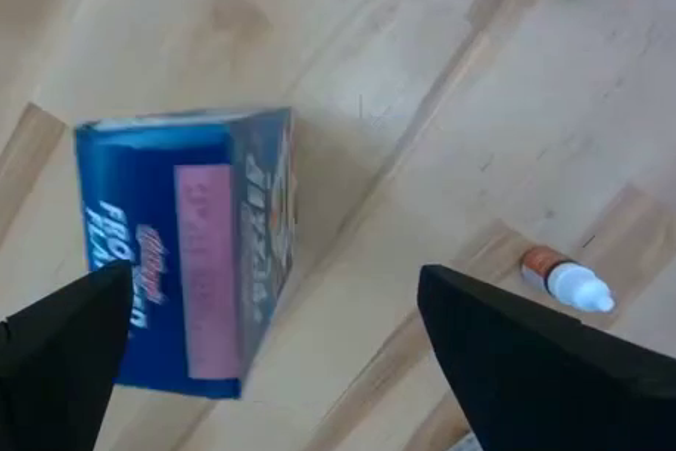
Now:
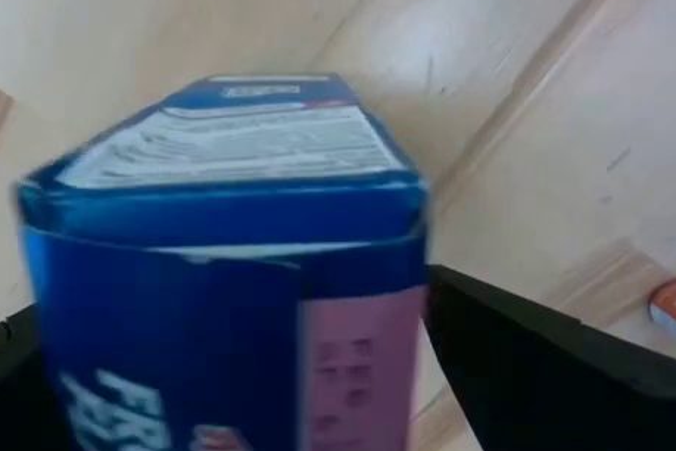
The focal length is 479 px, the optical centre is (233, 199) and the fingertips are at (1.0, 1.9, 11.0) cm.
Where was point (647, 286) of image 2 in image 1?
[518, 252]
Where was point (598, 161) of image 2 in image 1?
[475, 165]
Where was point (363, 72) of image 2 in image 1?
[315, 107]
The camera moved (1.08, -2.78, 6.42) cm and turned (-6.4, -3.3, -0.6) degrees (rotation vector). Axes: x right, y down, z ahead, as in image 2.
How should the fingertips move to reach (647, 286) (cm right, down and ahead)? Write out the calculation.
Same point in image 1: (518, 252)
Lens distortion: small
With the camera's turn undone = (518, 252) rotated by (6.4, 3.3, 0.6) degrees = (554, 202)
Disparity in x = 554 - 647 = -93 px
Pixels from centre = 554 - 233 = 321 px
Depth = (focal length * move right - pixels from centre * move ahead) / disparity = (479 * 1.08 - 321 * 6.42) / (-93) = (517.32 - 2060.82) / (-93) = -1543.5 / (-93) = 16.6 cm
Right of the camera ~ 14.5 cm
Down from the camera ~ 3.1 cm
Offset = (right, down, depth) - fingertips = (14.5, 3.1, 16.6) - (1.0, 1.9, 11.0) = (13.5, 1.2, 5.6) cm
Between the fingers? no
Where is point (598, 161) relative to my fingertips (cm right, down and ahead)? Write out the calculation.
Same point in image 1: (475, 165)
Lens distortion: small
With the camera's turn undone = (475, 165) rotated by (6.4, 3.3, 0.6) degrees = (515, 111)
Disparity in x = 515 - 598 = -83 px
Pixels from centre = 515 - 233 = 282 px
Depth = (focal length * move right - pixels from centre * move ahead) / disparity = (479 * 1.08 - 282 * 6.42) / (-83) = (517.32 - 1810.44) / (-83) = -1293.12 / (-83) = 15.6 cm
Right of the camera ~ 12.1 cm
Down from the camera ~ -1.2 cm
Offset = (right, down, depth) - fingertips = (12.1, -1.2, 15.6) - (1.0, 1.9, 11.0) = (11.1, -3.1, 4.6) cm
Between the fingers? no
